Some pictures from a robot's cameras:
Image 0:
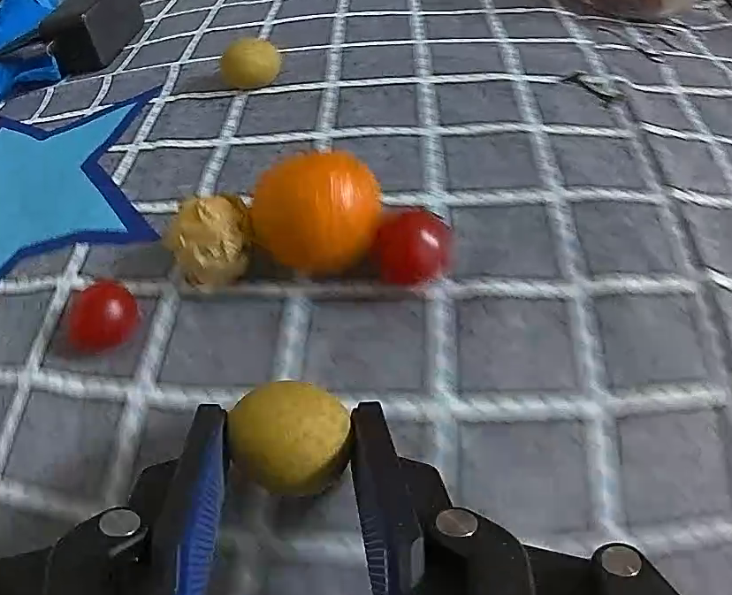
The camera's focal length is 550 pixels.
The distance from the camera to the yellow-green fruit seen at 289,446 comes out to 10.5 cm.
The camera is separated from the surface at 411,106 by 21.8 cm.
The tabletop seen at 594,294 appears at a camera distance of 15.5 cm.
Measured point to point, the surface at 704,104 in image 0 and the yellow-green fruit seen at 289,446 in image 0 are 23.9 cm apart.
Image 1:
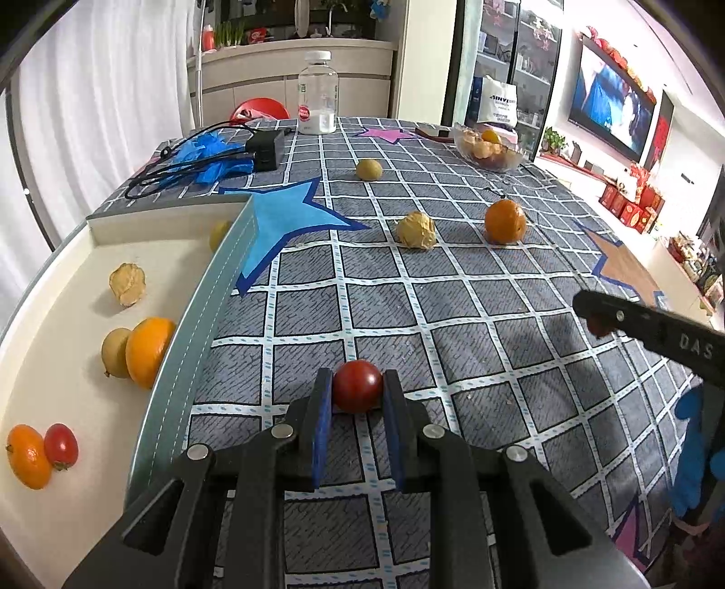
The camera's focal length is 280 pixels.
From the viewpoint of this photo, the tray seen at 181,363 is 10.3 cm away.
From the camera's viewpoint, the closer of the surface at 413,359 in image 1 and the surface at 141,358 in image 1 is the surface at 141,358 in image 1.
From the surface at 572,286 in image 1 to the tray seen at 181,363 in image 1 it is 28.0 cm.
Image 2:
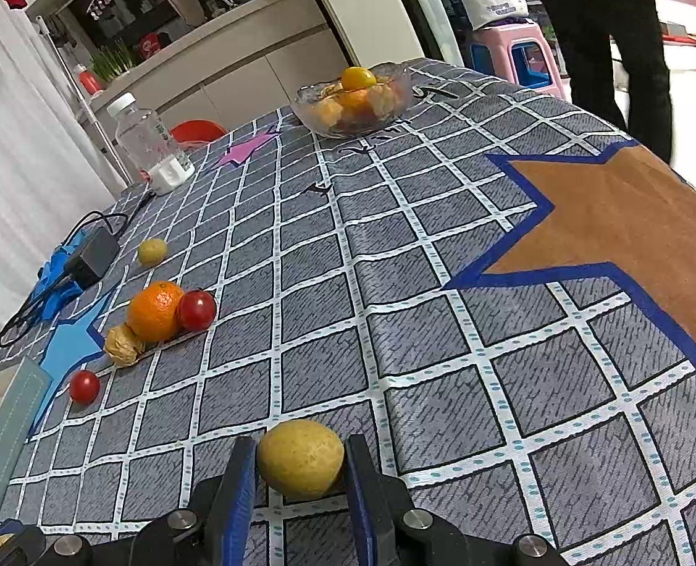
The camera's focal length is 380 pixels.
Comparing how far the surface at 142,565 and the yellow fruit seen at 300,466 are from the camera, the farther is the yellow fruit seen at 300,466.
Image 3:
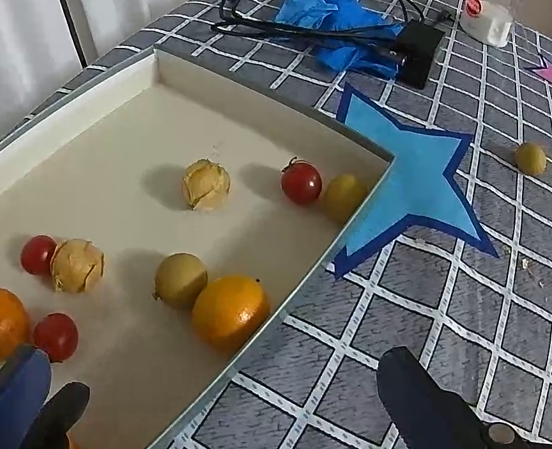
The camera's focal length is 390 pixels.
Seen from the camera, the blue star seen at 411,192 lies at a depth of 24.8 cm.
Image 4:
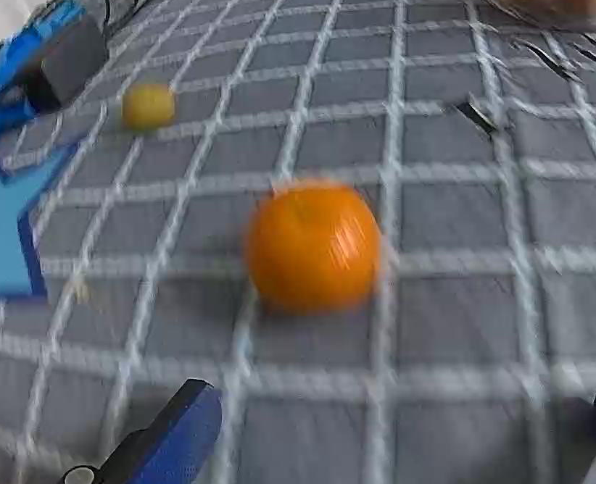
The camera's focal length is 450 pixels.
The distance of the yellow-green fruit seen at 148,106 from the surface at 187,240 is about 8.2 cm.
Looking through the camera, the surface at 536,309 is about 11.4 cm away.
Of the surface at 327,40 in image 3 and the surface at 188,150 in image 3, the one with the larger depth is the surface at 327,40 in image 3.
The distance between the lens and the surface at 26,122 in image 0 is 25.0 cm.
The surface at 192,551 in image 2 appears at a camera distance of 5.9 cm.
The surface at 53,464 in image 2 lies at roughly 16.9 cm from the camera.
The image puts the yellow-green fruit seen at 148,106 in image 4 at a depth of 20.4 cm.
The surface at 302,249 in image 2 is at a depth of 22.7 cm.
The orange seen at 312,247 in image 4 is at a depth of 11.5 cm.
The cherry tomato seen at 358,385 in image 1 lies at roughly 10.9 cm from the camera.
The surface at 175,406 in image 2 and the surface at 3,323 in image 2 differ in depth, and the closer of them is the surface at 175,406 in image 2.
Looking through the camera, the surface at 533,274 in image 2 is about 15.2 cm away.
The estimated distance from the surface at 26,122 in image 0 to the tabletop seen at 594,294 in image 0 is 29.0 cm.
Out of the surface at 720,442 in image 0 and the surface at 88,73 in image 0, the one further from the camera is the surface at 88,73 in image 0.
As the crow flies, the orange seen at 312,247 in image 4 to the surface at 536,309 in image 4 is 6.6 cm.
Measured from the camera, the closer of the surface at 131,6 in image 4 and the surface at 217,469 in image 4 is the surface at 217,469 in image 4.
